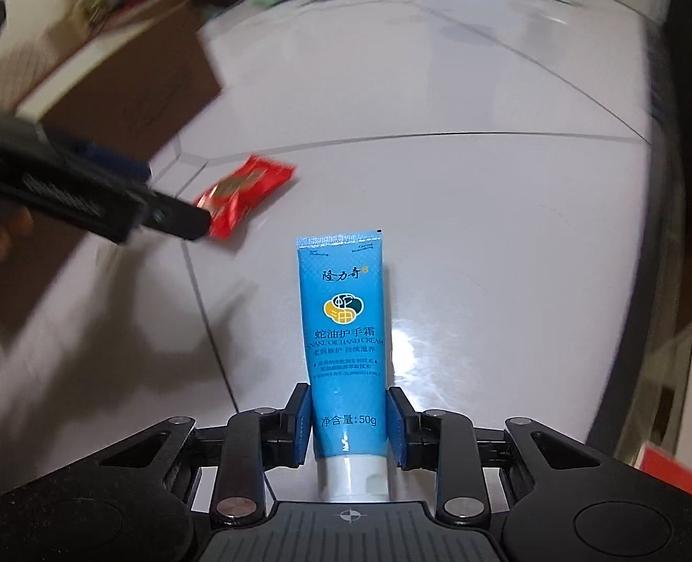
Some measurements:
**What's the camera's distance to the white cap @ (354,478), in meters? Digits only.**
0.122

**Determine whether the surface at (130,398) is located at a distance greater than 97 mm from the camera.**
yep

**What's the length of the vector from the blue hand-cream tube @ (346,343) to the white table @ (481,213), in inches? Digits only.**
5.7

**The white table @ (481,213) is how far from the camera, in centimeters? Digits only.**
23.5

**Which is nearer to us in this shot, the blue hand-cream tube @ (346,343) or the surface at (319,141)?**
blue hand-cream tube @ (346,343)

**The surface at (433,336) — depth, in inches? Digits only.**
7.9

